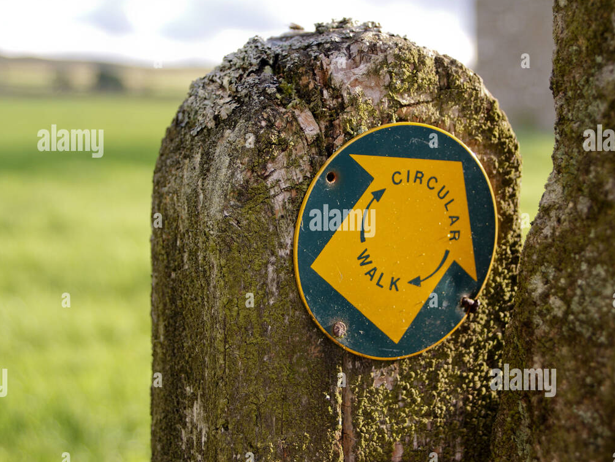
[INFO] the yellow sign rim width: 8 centimetres.
